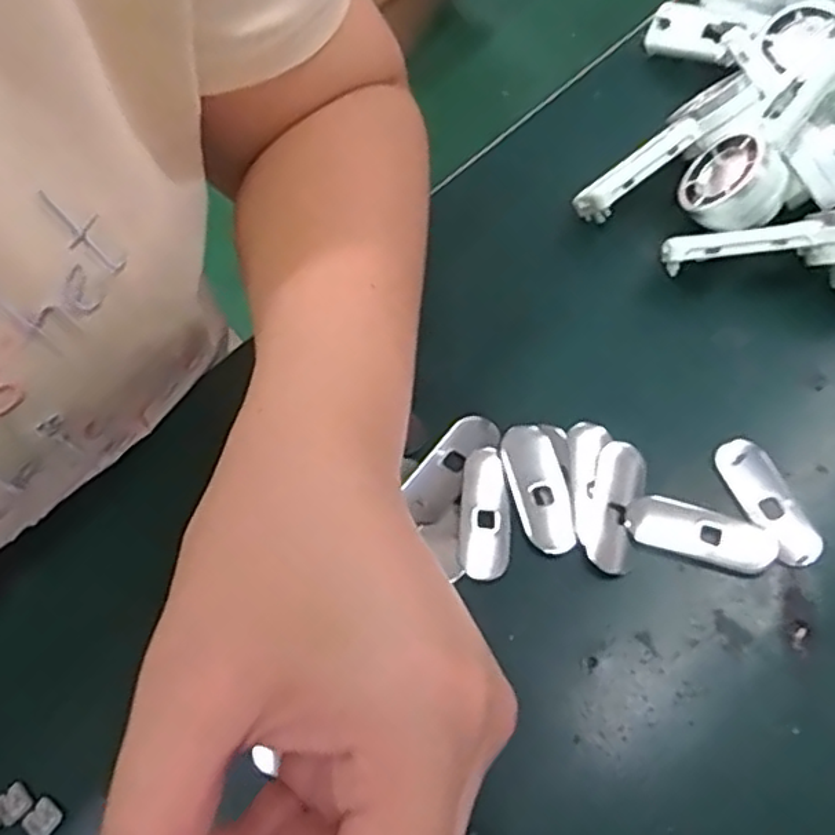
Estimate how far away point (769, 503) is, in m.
0.276
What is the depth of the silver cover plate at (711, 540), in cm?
27.3
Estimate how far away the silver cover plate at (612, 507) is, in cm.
28.0
